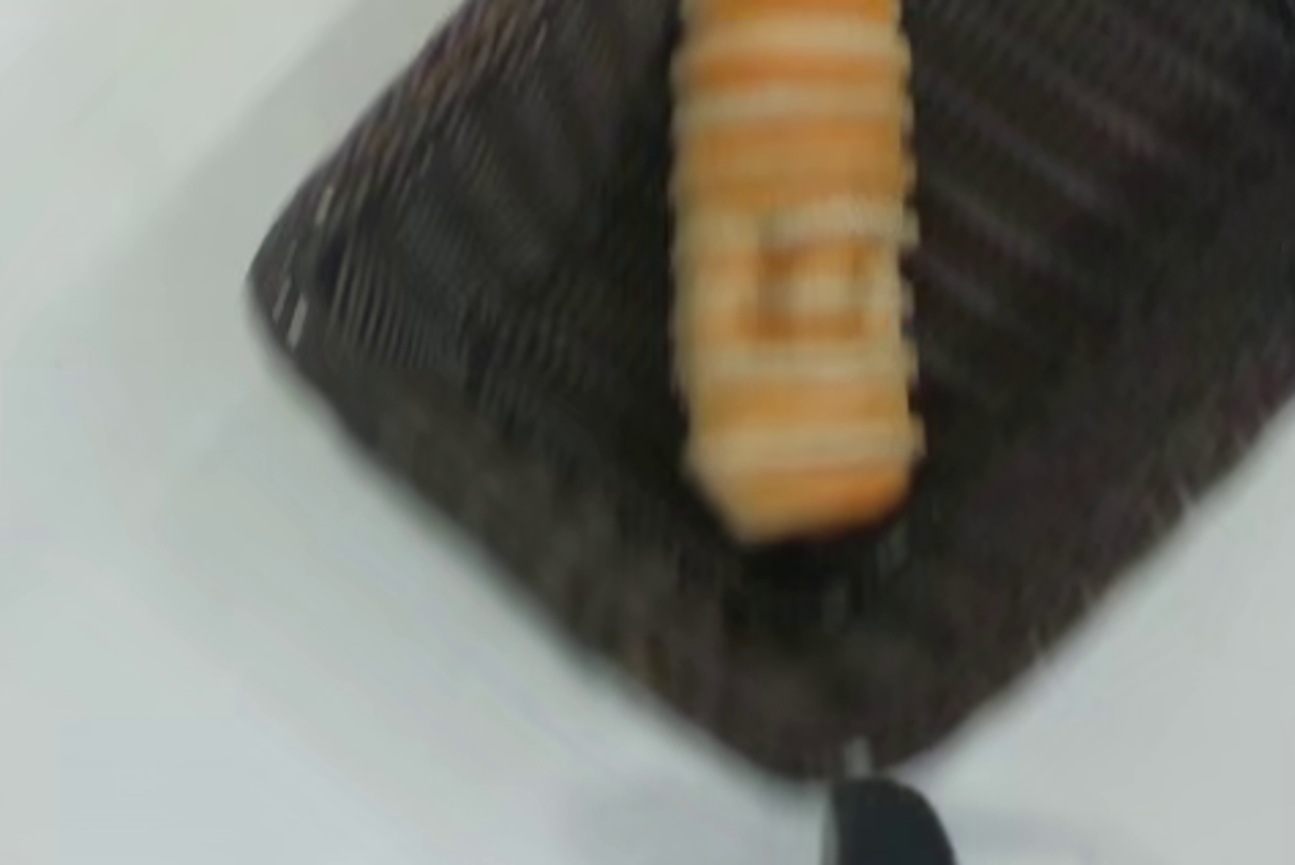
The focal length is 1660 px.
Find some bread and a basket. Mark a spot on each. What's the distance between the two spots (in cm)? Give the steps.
Bread: pixel (797, 244), depth: about 40.6 cm
Basket: pixel (448, 364), depth: about 44.9 cm
Difference in the image plane: about 9.2 cm
Depth difference = 44.9 - 40.6 = 4.3 cm
Straight-line distance = sqrt(difference in the image plane^2 + depth difference^2) = sqrt(9.2^2 + 4.3^2) = 10.2 cm
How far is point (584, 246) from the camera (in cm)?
46.7
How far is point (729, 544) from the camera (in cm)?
45.5
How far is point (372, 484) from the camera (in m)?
0.475
